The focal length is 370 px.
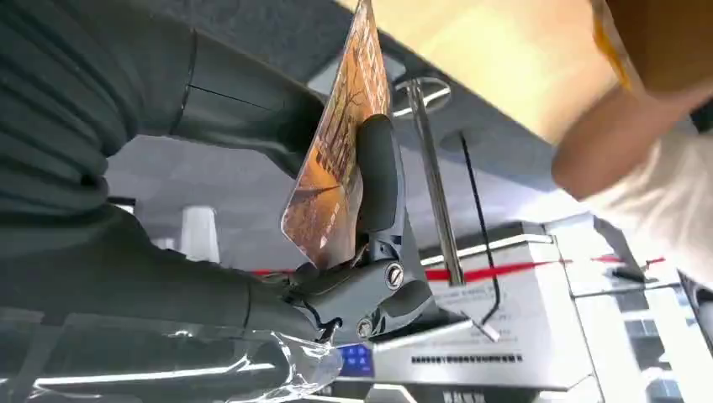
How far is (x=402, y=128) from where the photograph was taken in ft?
6.791

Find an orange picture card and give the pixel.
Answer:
(336, 160)

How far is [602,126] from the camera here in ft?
1.511

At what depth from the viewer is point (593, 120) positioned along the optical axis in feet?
1.537

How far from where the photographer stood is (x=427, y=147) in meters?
1.612

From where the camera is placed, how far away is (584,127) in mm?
483
